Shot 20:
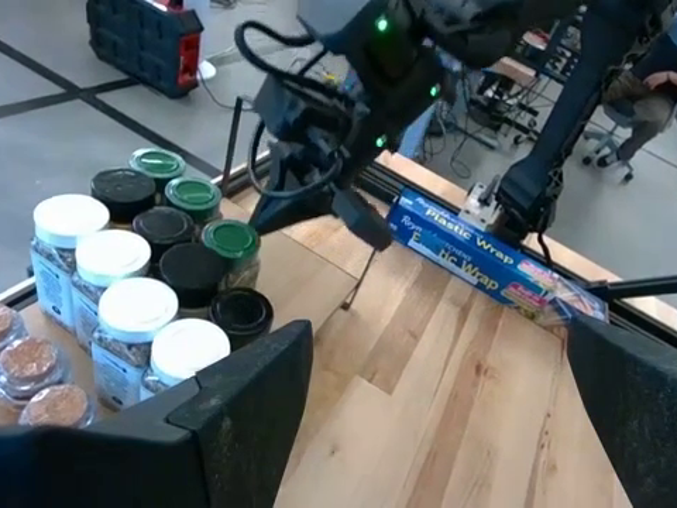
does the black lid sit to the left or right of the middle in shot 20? left
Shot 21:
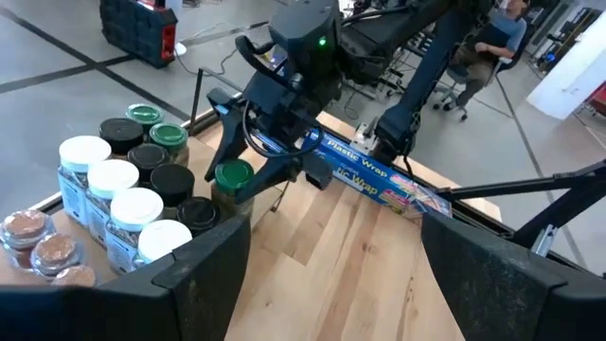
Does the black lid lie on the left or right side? left
